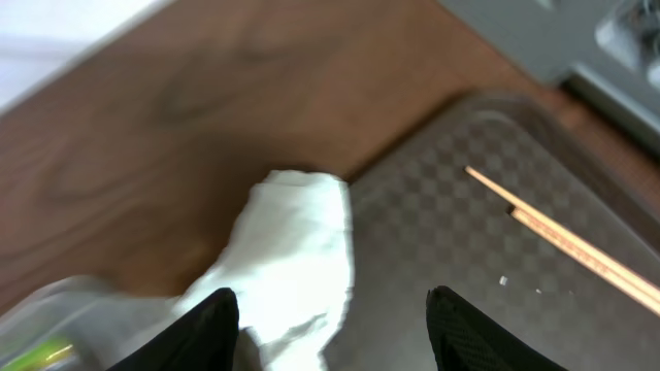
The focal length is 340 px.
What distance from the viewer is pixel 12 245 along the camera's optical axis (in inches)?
10.40

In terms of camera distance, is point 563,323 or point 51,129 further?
point 51,129

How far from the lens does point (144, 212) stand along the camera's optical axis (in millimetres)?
267

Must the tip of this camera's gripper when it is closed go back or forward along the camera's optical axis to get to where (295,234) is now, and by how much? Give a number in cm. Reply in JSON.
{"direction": "forward", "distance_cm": 12.8}

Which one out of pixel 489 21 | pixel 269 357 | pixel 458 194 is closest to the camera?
pixel 269 357

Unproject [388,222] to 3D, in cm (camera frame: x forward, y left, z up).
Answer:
(25.2, -4.2, -2.7)

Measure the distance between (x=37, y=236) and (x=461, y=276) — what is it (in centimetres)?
33.0

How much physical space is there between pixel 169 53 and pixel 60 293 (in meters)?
0.229

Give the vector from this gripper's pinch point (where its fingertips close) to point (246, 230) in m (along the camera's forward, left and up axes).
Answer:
(0.120, 0.054, 0.005)

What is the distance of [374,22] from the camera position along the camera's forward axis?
0.304m

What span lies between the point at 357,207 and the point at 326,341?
96mm

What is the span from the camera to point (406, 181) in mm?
259

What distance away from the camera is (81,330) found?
157mm

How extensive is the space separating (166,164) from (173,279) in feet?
0.309

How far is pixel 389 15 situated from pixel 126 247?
0.980 feet

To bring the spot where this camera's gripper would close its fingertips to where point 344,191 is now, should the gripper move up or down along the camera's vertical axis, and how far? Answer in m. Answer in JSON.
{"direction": "up", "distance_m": 0.030}

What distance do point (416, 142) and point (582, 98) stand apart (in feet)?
0.468

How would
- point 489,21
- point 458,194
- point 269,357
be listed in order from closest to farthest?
point 269,357 < point 458,194 < point 489,21

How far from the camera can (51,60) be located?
0.295 meters

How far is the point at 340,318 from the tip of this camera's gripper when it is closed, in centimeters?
15.1

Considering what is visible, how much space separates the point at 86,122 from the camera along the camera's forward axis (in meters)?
0.290

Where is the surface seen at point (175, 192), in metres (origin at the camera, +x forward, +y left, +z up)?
(0.270, 0.127, -0.005)

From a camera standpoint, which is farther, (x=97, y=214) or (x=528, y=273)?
(x=97, y=214)

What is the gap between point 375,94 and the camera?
28.5cm

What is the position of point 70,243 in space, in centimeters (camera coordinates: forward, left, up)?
(26.2, 20.7, -4.6)

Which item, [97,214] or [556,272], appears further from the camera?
[97,214]

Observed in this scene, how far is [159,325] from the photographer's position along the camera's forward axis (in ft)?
0.659
